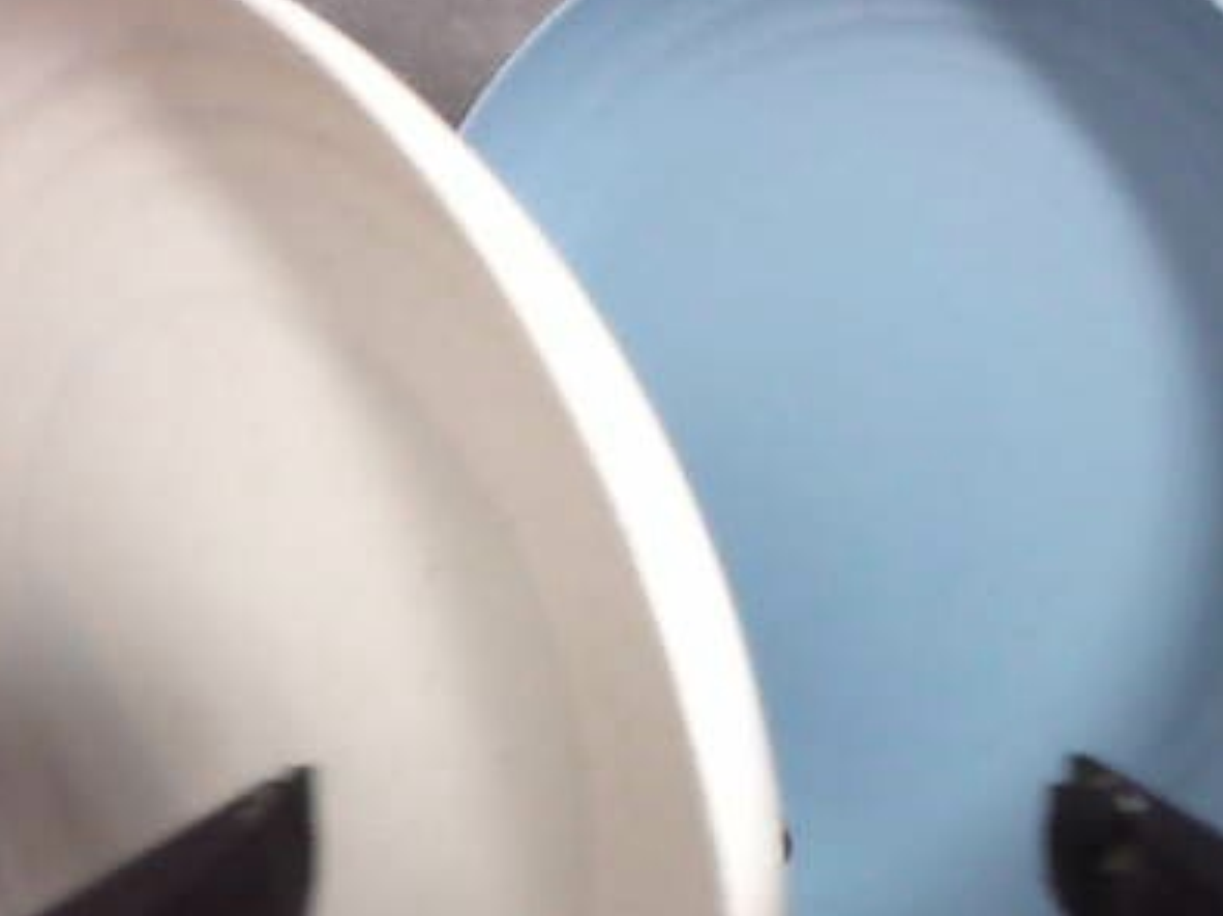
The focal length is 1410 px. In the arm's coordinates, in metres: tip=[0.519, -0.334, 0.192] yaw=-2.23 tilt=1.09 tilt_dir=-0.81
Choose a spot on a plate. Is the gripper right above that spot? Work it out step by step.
Plate: at (190, 445)
Going straight down, the gripper lands at: (672, 833)
Gap right in the picture ~ -0.060 m
Gap up in the picture ~ 0.069 m
Picture right, in the arm's axes = (cos(yaw), sin(yaw)) = (cos(-2.23), sin(-2.23)) = (-0.612, -0.790)
Picture up, in the arm's axes = (-sin(yaw), cos(yaw)) = (0.790, -0.612)
Move = gap right * picture right + gap up * picture up = -0.060 * (-0.612, -0.790) + 0.069 * (0.790, -0.612) = (0.091, 0.005) m
Target = tip + move = (0.519, -0.334) + (0.091, 0.005) = (0.610, -0.329) m
Distance to move = sqrt(0.091**2 + 0.005**2) = 0.091 m
Lined up (within 0.02 m)? 0.091 >= 0.02, so no
